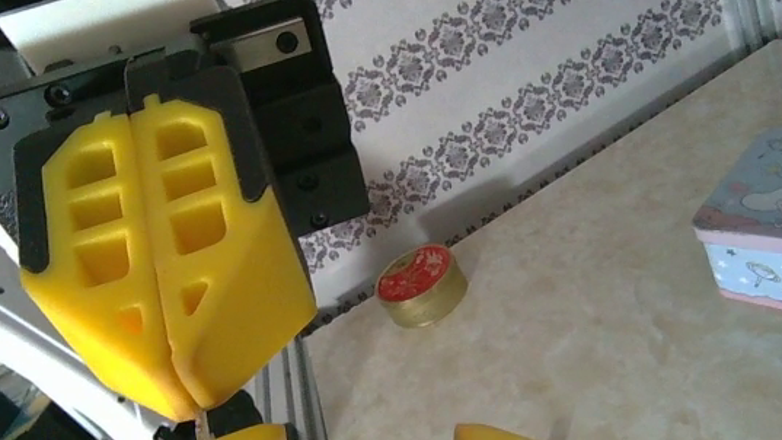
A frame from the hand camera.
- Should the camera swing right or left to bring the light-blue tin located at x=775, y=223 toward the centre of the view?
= right
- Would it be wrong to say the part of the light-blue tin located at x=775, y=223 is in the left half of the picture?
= yes
